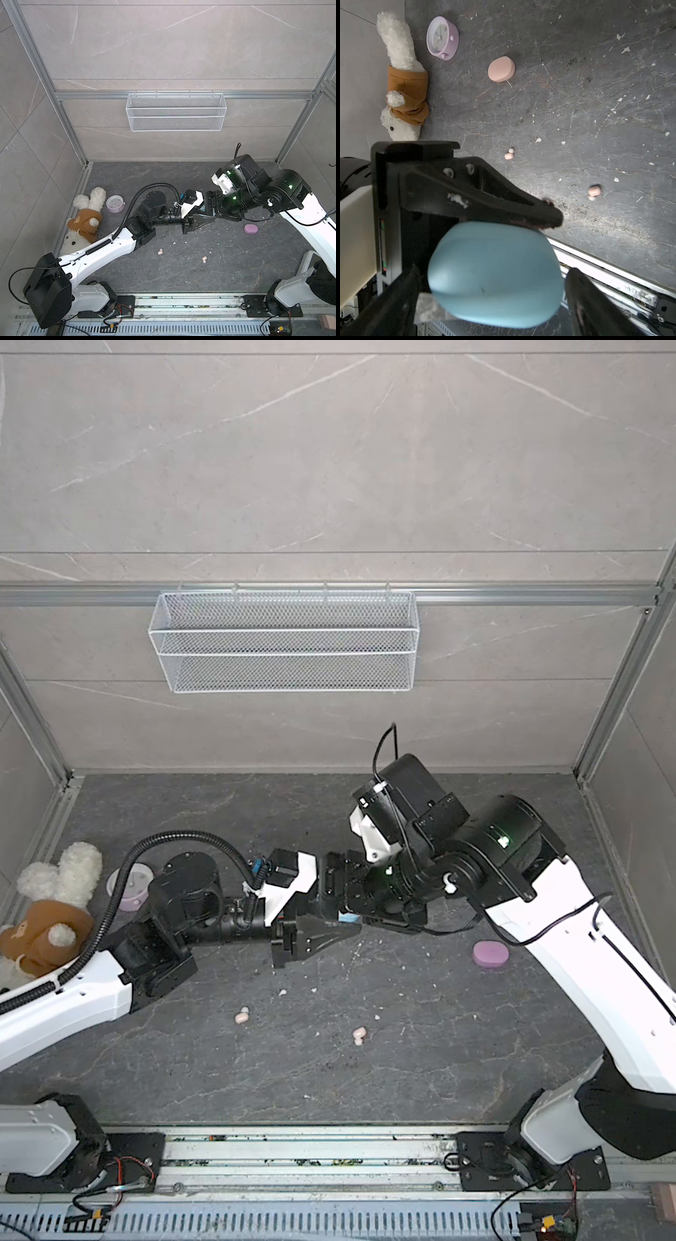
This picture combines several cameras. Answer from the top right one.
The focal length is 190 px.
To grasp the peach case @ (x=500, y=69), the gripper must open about 6.2 cm.
